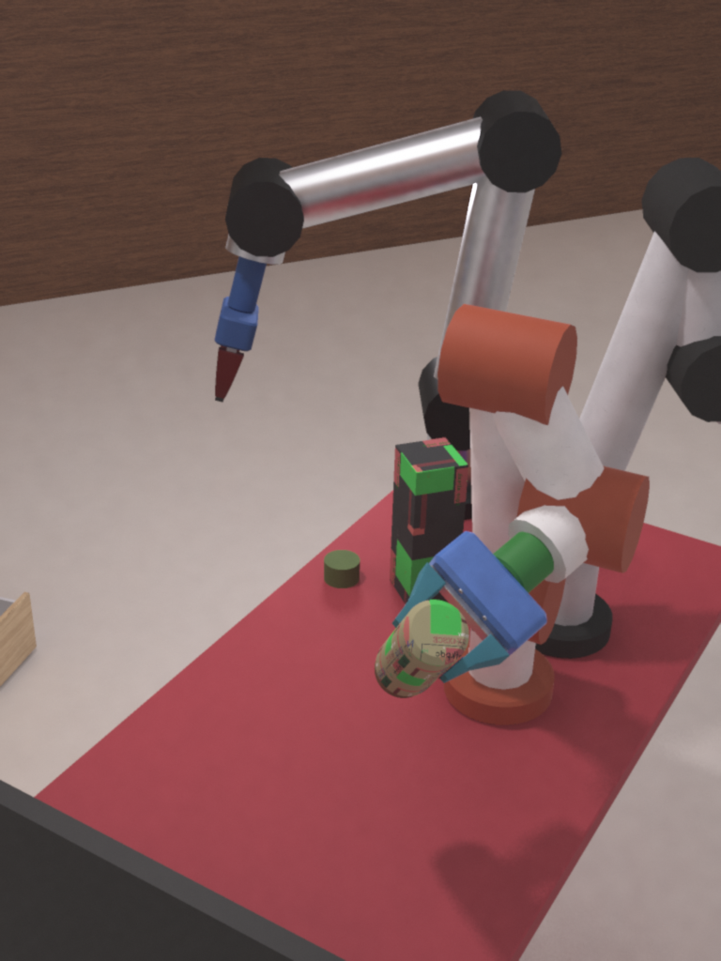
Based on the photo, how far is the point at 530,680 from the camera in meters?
1.497

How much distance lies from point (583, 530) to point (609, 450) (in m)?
0.267

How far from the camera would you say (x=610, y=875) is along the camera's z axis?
7.062 ft

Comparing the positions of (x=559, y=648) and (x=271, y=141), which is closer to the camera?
(x=559, y=648)

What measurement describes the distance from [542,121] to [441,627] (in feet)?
2.514

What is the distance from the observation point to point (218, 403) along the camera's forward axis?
3671 millimetres

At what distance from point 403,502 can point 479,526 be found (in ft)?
0.923

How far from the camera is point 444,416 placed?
1793 mm

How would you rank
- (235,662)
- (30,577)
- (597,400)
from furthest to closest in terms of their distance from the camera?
(30,577) → (235,662) → (597,400)

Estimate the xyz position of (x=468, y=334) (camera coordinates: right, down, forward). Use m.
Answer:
(0.104, -0.140, 1.199)

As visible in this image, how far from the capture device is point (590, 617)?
5.281 ft

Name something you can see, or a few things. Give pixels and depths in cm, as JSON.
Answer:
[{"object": "jar", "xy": [421, 648], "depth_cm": 110.6}, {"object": "cylinder", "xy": [342, 569], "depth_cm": 169.9}]

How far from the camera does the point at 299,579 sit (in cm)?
173.0

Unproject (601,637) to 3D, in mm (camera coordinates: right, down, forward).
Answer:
(306, 200, 1591)

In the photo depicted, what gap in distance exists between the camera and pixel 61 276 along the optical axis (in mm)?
4311

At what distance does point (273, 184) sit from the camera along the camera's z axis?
1.663 metres

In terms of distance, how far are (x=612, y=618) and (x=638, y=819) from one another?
804 mm

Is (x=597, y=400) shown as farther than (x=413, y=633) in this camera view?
Yes
